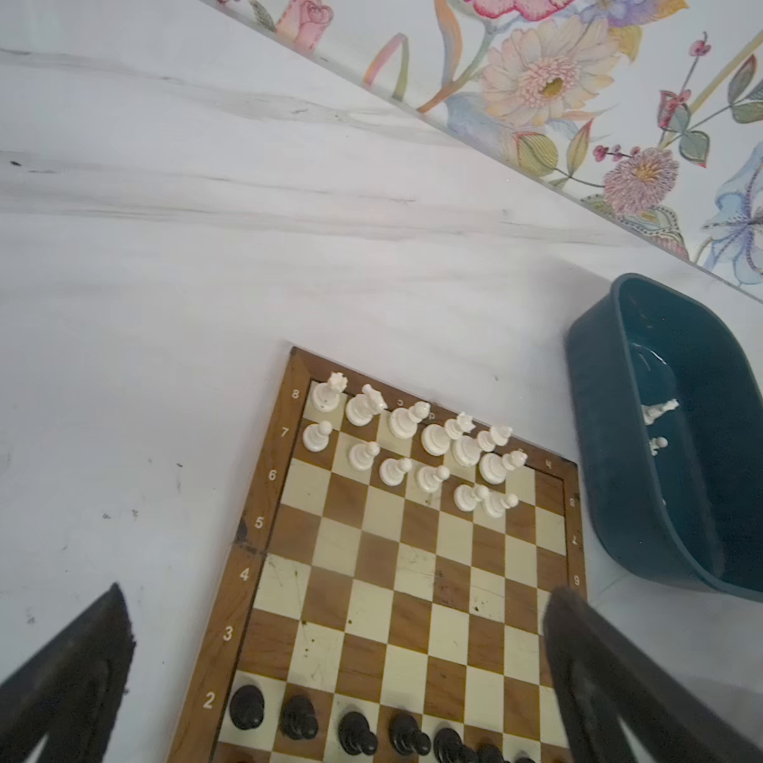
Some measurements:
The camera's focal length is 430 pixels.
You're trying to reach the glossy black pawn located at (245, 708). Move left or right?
left
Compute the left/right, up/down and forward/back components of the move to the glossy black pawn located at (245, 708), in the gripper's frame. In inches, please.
1.6 in to the left, 4.9 in down, 1.9 in forward
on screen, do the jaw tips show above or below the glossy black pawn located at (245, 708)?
above
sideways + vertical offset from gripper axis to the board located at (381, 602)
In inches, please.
1.0 in to the right, 5.1 in down
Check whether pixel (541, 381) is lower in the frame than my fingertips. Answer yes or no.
no
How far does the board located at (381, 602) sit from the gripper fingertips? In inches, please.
approx. 6.4 in
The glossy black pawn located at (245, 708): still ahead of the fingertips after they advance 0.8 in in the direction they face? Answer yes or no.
yes
